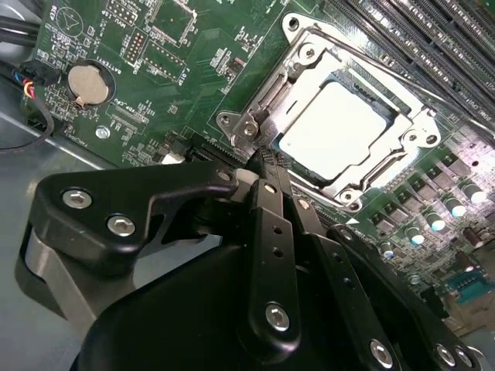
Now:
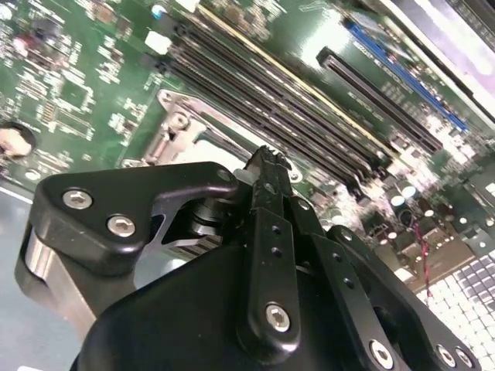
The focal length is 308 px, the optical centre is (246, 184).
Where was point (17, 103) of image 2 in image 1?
[99, 32]
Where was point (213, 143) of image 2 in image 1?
[345, 87]
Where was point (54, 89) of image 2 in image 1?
[148, 12]
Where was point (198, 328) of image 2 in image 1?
on the gripper
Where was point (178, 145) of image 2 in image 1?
[298, 90]
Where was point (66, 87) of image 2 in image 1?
[165, 9]
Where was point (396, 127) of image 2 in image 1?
out of view
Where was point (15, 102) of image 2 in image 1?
[96, 31]
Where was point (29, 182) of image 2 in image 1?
[95, 142]
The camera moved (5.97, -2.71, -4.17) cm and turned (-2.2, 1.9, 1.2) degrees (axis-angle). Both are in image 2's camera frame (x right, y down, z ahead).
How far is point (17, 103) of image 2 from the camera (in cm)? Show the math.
Same point in image 1: (99, 32)
Lens distortion: small
Without the rotation = (99, 32) rotated by (2.2, -1.9, -1.2) degrees = (80, 18)
Shift in y = 18 - 103 = -85 px
Pixels from centre = 18 - 184 = -166 px
Depth = (focal length * move down - pixels from centre * move ahead) / shift = (308 * (-2.71) - (-166) * (-4.17)) / (-85) = (-834.68 - 692.22) / (-85) = -1526.9 / (-85) = 18.0 cm
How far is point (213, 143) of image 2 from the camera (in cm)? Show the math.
Same point in image 1: (345, 87)
Lens distortion: small
Without the rotation = (345, 87) rotated by (2.2, -1.9, -1.2) degrees = (333, 73)
Shift in x = 333 - 213 = 120 px
Pixels from centre = 333 - 246 = 87 px
Depth = (focal length * move right - pixels from centre * move ahead) / shift = (308 * 5.97 - 87 * (-4.17)) / 120 = (1838.76 - (-362.79)) / 120 = 2201.55 / 120 = 18.3 cm
